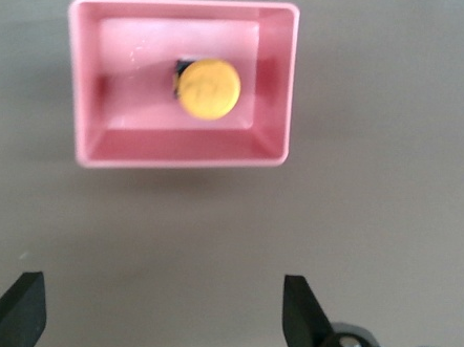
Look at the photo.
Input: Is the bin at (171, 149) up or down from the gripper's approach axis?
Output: Up.
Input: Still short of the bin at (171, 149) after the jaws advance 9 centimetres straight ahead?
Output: Yes.
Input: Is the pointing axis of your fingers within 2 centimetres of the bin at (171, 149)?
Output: No.
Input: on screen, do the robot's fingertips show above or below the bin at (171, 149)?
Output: Below.
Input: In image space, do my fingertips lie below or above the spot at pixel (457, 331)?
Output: Above.
